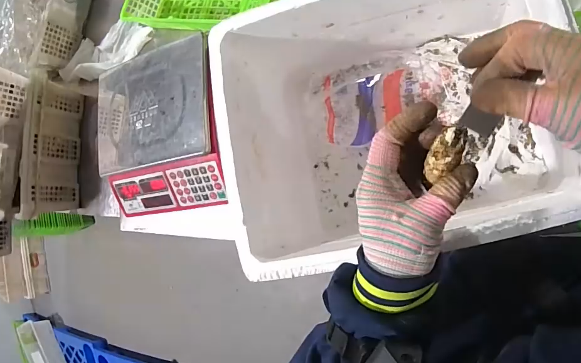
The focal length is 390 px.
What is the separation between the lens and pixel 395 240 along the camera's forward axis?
258 mm

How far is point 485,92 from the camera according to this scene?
21.0 centimetres

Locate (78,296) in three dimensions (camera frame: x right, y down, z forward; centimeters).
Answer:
(-121.7, 63.0, 184.8)

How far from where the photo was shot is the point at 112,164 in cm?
71.8

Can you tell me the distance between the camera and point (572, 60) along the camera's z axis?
0.17 metres

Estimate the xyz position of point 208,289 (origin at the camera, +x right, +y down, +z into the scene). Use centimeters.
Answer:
(-36.2, 45.3, 157.6)

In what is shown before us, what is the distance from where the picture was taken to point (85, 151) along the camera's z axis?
89.9cm

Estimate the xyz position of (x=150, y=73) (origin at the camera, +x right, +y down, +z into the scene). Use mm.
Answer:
(-276, -196, 683)

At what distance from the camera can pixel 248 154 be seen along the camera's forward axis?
46.8 centimetres

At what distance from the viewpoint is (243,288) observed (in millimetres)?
1545

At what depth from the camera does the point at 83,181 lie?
0.90m

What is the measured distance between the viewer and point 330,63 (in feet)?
1.99
